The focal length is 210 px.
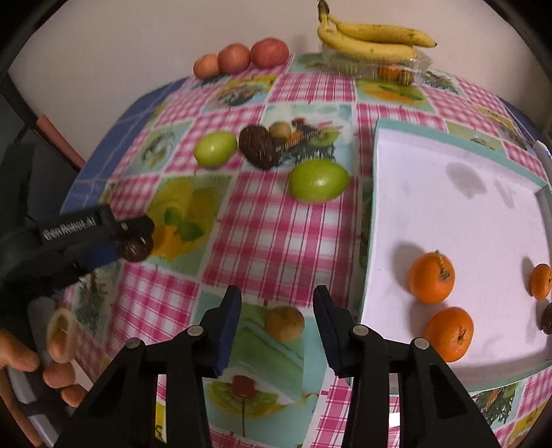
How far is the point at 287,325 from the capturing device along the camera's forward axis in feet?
0.422

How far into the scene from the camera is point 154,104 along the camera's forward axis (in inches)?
16.16

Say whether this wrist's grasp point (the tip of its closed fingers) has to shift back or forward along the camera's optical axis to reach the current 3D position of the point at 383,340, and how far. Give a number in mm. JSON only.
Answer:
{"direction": "back", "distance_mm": 62}

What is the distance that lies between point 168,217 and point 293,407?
8.85 inches

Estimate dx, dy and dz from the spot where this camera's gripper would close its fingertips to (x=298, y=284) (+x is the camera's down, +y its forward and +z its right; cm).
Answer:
(0.0, 3.0, 1.7)

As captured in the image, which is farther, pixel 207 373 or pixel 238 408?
pixel 238 408

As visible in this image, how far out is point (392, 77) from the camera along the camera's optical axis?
230mm

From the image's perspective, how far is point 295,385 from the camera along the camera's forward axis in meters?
0.126

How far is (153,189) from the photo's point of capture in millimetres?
249

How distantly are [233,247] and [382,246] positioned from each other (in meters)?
0.127

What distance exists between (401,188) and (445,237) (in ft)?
0.201

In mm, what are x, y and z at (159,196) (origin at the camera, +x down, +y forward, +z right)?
(-52, 239, -147)

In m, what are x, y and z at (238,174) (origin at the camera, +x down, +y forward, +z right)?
(-0.068, 0.220, -0.039)

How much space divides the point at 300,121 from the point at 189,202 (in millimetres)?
165

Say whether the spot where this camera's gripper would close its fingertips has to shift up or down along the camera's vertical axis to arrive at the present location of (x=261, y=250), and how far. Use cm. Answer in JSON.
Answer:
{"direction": "up", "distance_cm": 2.5}

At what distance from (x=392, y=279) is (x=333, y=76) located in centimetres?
33.0

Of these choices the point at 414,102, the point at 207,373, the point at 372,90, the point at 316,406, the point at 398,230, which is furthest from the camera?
the point at 372,90

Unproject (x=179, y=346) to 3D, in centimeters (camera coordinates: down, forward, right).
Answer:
(4.1, 6.5, -3.5)

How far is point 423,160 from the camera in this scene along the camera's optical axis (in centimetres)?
17.2

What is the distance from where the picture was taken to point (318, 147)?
0.691ft

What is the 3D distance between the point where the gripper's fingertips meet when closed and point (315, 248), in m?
0.057

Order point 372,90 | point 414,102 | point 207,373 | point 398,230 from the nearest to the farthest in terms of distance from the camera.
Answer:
point 207,373 < point 398,230 < point 414,102 < point 372,90

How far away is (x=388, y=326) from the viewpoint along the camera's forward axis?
0.128m

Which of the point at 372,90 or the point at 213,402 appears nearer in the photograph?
the point at 213,402

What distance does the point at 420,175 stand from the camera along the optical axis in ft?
0.546

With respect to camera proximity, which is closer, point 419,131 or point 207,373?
point 207,373

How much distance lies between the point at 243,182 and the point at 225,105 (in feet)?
0.593
